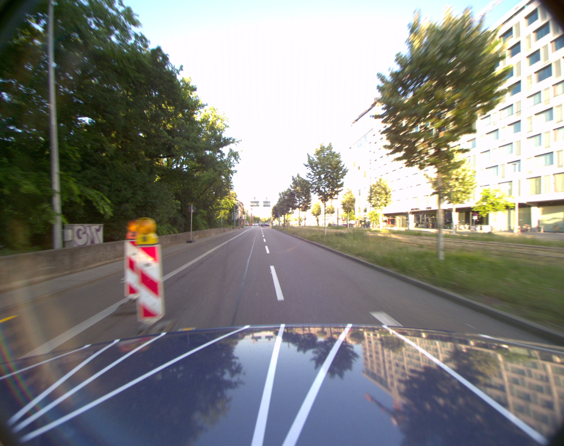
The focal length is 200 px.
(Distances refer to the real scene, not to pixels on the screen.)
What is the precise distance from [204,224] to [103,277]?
1780cm

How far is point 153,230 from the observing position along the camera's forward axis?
1162cm

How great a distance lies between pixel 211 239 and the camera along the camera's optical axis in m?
19.6

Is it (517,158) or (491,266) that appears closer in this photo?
(491,266)

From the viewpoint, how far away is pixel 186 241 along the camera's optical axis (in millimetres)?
15094

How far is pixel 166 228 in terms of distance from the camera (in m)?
12.6

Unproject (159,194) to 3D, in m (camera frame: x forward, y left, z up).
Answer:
(11.88, 7.42, 1.84)

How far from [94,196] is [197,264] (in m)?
4.66

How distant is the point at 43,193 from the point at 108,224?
339cm

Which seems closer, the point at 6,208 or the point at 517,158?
the point at 6,208

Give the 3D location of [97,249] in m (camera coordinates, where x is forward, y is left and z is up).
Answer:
(6.91, 6.47, -0.83)

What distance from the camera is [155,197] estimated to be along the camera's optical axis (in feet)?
33.8

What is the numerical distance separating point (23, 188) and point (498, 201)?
39285 mm

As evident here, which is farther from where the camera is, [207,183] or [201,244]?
[207,183]

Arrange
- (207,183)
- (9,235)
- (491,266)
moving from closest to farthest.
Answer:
(491,266) < (9,235) < (207,183)

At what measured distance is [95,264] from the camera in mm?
6782

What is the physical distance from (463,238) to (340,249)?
1118 cm

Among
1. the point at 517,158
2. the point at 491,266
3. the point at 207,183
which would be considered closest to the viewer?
the point at 491,266

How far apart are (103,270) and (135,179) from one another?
15.5 ft

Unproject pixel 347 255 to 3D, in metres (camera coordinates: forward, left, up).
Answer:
(8.56, -2.79, -1.33)

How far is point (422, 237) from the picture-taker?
17077 mm

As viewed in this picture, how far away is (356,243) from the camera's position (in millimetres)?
10718

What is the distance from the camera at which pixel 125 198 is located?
8985 millimetres
